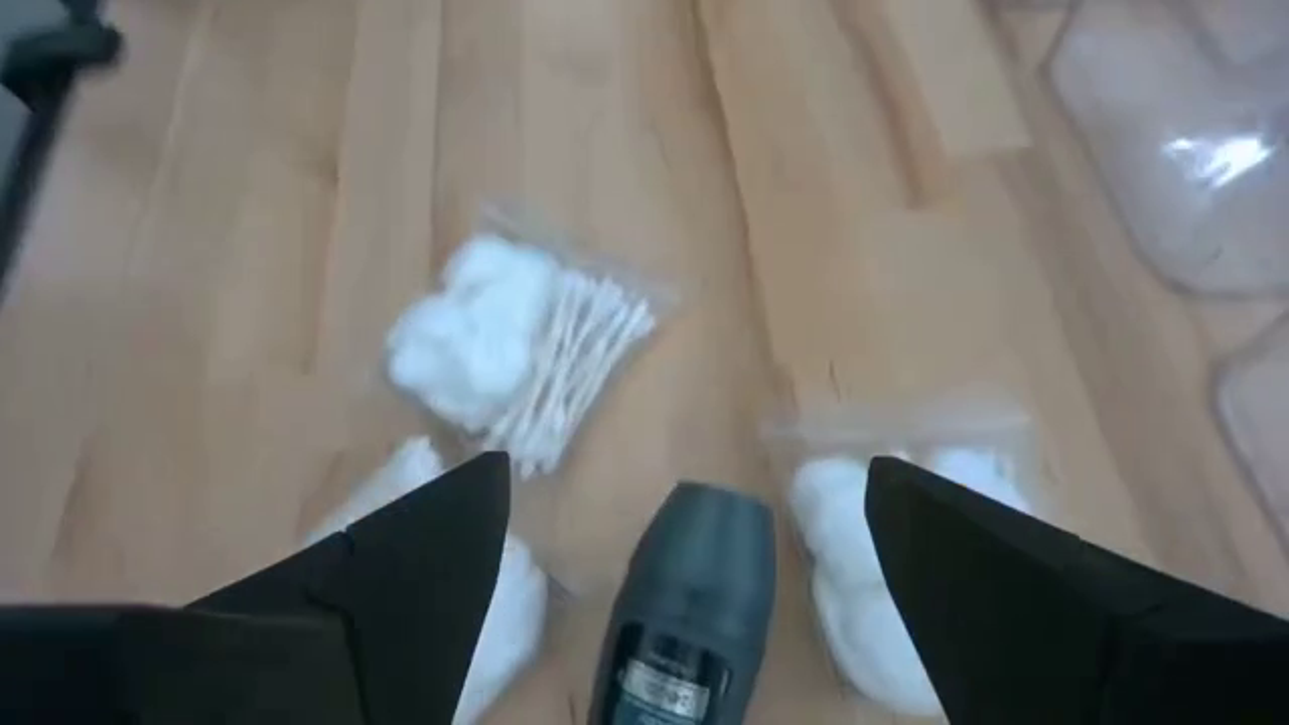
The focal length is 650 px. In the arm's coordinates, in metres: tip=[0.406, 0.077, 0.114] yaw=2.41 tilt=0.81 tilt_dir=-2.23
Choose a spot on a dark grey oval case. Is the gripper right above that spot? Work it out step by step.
Dark grey oval case: at (693, 603)
Going straight down, the gripper lands at: (700, 560)
Offset right in the picture ≈ -0.002 m
Offset up in the picture ≈ -0.011 m
Picture right, in the arm's axes = (cos(yaw), sin(yaw)) = (cos(2.41), sin(2.41)) = (-0.744, 0.668)
Picture up, in the arm's axes = (-sin(yaw), cos(yaw)) = (-0.668, -0.744)
Move = offset right * picture right + offset up * picture up = -0.002 * (-0.744, 0.668) + (-0.011) * (-0.668, -0.744) = (0.009, 0.007) m
Target = tip + move = (0.406, 0.077) + (0.009, 0.007) = (0.415, 0.084) m
Distance to move = sqrt(0.009^2 + 0.007^2) = 0.011 m
Lined up (within 0.02 m)? 0.011 < 0.02, so yes
